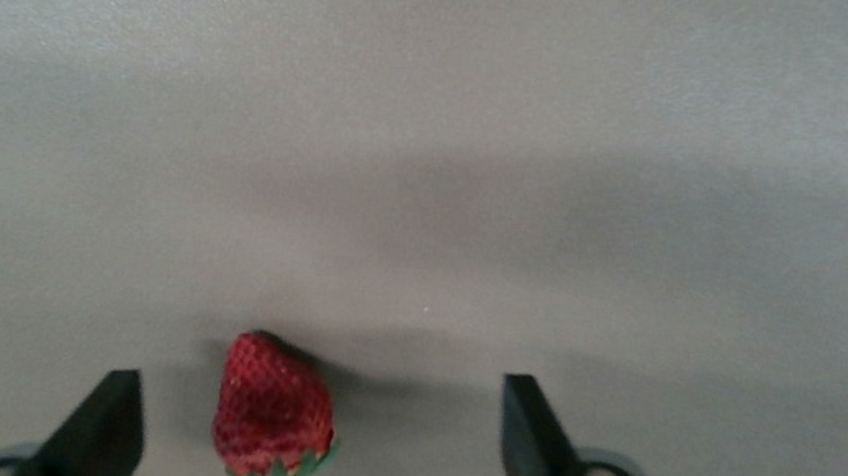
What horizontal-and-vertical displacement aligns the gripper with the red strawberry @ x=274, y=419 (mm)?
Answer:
13 millimeters left and 5 millimeters down, then it's aligned.
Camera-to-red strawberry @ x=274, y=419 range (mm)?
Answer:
Depth: 158 millimeters.
